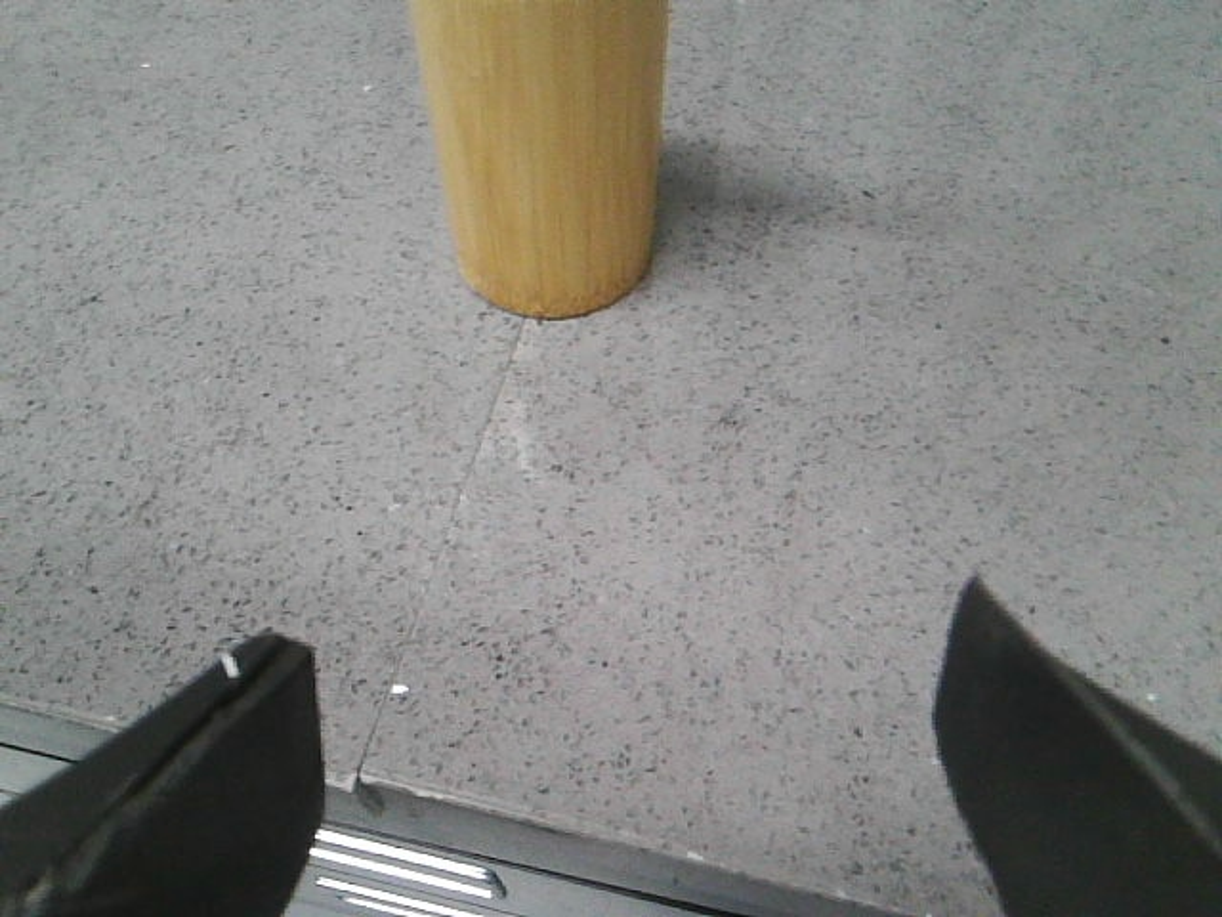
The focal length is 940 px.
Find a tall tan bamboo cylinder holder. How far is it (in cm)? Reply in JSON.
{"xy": [541, 86], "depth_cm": 27.6}
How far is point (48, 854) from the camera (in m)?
0.070
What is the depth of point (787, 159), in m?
0.413
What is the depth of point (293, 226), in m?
0.389
